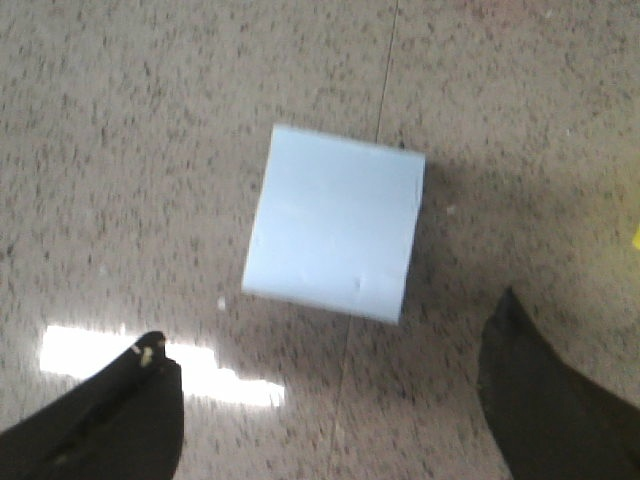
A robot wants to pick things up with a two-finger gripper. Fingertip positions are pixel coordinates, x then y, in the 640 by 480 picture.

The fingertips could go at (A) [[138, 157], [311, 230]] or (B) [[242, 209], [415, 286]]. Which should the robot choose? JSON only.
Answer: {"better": "B", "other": "finger_hits_object"}

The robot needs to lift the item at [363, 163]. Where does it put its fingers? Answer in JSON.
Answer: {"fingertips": [[238, 211], [424, 249]]}

